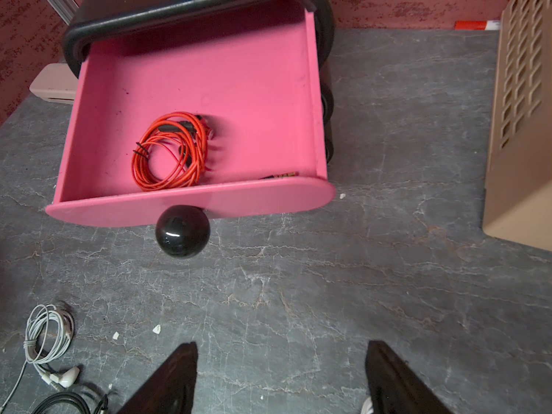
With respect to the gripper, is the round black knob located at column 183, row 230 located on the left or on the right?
left
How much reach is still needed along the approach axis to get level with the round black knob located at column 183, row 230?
5.6 centimeters
